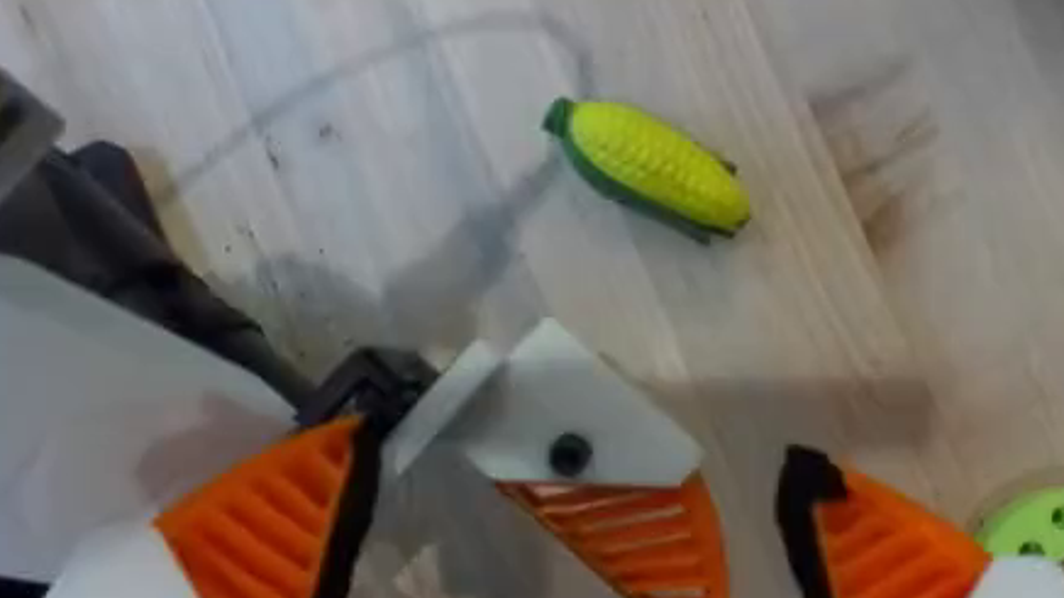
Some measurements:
What's the grasp width for the yellow vegetable at x=638, y=157? Reply in plain English.

My estimate is 3.5 centimetres.

Quick question, how long is the yellow vegetable at x=638, y=157? Reply in plain English.

Looks like 9.3 centimetres.

i need the depth for the yellow vegetable at x=638, y=157
Reply in plain English.

Looks like 36.1 centimetres.

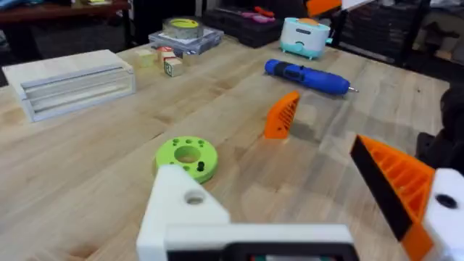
Quick question, how long is the screwdriver at x=321, y=80? Reply in plain English.

Looks like 23.7 centimetres.

i need the depth for the screwdriver at x=321, y=80
Reply in plain English.

Looks like 61.1 centimetres.

